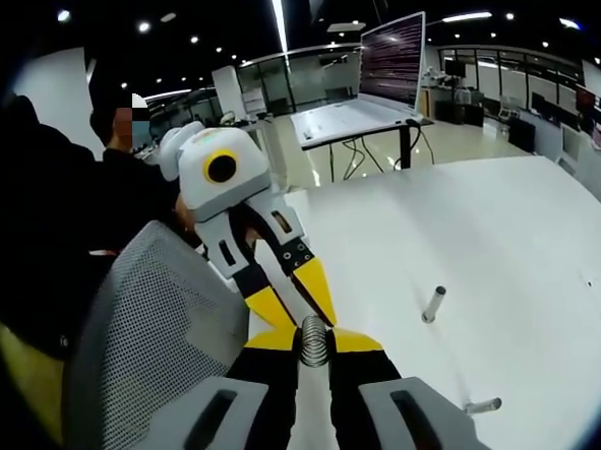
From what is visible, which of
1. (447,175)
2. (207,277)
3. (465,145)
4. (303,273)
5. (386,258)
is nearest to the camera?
(303,273)

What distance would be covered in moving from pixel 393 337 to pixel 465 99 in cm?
534.8

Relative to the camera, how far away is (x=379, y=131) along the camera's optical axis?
369 mm

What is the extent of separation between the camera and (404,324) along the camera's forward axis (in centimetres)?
20.7

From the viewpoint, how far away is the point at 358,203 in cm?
41.7

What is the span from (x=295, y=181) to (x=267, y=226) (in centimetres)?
230.4

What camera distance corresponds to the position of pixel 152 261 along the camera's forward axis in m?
0.199

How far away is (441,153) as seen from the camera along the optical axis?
2.243 metres

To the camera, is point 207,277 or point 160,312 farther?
point 207,277

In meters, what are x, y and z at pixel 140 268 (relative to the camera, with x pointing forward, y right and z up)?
(0.184, -0.175, -0.045)

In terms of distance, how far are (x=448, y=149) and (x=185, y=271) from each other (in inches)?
126.50

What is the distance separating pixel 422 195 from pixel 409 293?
0.791 ft

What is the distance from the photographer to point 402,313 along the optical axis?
0.717 feet

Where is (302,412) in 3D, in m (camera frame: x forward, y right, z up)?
(0.154, 0.000, -0.188)

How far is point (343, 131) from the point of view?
0.371 meters

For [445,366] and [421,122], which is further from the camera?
[421,122]

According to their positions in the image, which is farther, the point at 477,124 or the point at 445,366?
the point at 477,124

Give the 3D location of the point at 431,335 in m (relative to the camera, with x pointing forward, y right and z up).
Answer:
(0.184, 0.146, -0.123)

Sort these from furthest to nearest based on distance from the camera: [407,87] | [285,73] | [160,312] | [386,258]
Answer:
[285,73]
[407,87]
[386,258]
[160,312]

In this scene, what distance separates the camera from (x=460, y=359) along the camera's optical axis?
14.8 centimetres

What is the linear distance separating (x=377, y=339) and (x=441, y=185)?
1.237ft

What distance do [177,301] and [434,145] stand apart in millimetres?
3329

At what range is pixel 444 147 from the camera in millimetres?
2397
